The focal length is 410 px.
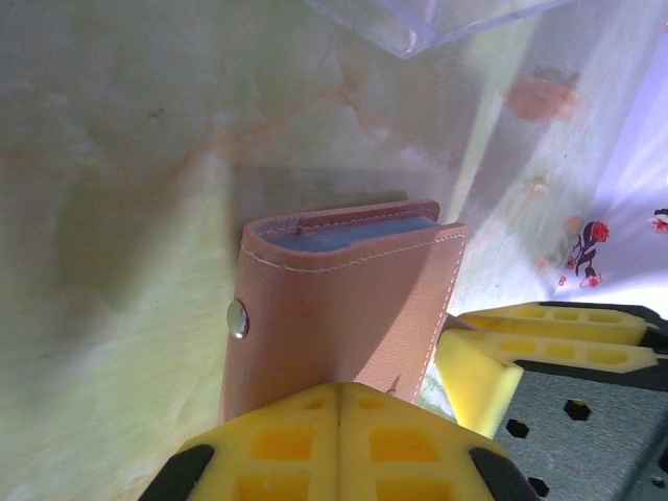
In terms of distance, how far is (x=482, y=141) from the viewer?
15.5 centimetres

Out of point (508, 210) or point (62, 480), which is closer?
point (62, 480)

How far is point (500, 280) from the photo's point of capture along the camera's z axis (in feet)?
0.889

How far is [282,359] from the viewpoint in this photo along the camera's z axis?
0.076m

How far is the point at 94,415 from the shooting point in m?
0.064

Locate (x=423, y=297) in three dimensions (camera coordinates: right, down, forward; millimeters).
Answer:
(24, 13, 111)

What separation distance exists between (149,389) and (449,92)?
0.354 feet

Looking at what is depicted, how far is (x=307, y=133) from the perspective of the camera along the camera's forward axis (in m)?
0.079

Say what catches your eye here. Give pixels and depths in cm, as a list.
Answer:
- tabletop [125, 157]: 5.4 cm
- folded card holder [344, 313]: 8.4 cm

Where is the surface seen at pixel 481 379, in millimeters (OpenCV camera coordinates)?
(45, 39, 125)

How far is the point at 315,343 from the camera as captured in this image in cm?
8.1

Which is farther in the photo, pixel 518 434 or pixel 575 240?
pixel 575 240

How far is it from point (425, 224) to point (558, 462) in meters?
0.076

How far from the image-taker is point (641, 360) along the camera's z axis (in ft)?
0.368

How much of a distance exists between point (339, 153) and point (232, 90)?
32 mm

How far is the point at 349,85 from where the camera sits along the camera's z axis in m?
0.084

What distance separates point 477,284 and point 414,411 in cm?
16.4

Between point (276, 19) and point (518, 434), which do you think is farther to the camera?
point (518, 434)
